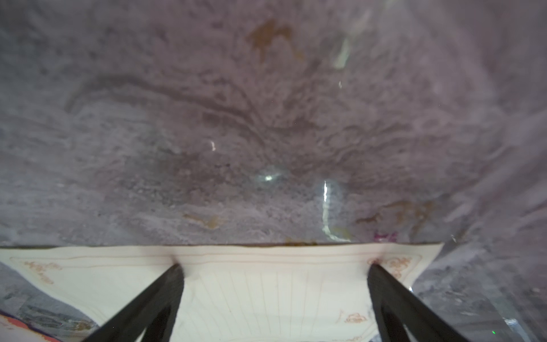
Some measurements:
**Question:** In 3D, how far are the fingertips from the cream sheet @ (259, 293)? [centimeters] Just the number.
**Answer:** 2.9

